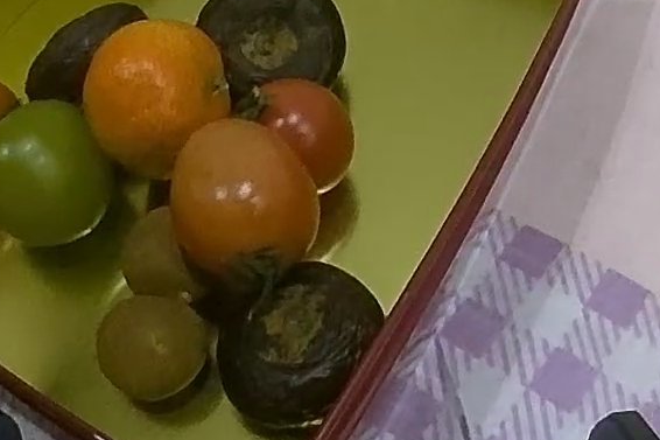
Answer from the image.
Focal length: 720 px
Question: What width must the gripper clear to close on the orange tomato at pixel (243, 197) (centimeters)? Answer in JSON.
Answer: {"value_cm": 2.9}

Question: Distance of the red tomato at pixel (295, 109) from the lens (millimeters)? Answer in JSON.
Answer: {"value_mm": 166}

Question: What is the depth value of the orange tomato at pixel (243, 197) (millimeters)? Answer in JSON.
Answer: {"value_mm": 140}

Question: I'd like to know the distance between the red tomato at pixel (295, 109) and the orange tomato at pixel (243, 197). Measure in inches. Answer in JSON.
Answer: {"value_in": 1.4}

